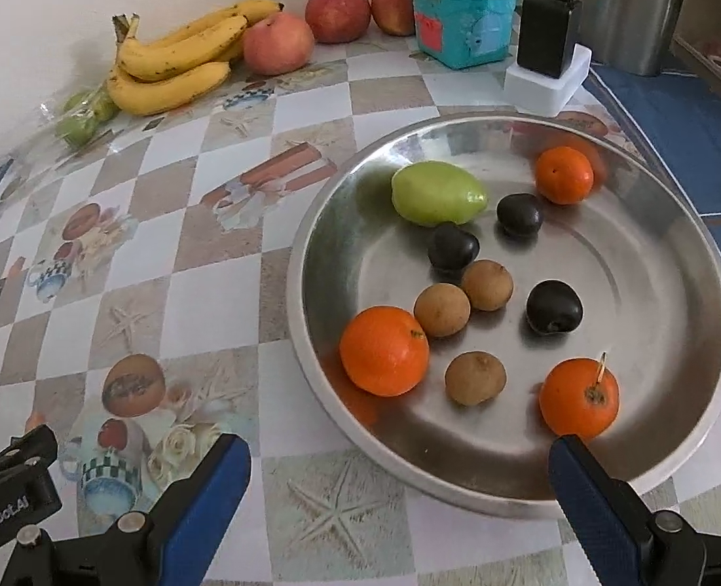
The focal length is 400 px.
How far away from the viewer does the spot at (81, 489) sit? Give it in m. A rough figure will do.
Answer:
0.18 m
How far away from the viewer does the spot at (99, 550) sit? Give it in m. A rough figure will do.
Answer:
0.06 m
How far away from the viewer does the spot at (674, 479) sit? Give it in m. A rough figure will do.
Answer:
0.14 m
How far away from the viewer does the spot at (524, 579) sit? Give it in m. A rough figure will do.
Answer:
0.13 m
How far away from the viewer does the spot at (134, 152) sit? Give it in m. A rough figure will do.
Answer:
0.34 m
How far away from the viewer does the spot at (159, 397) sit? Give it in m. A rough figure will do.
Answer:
0.21 m
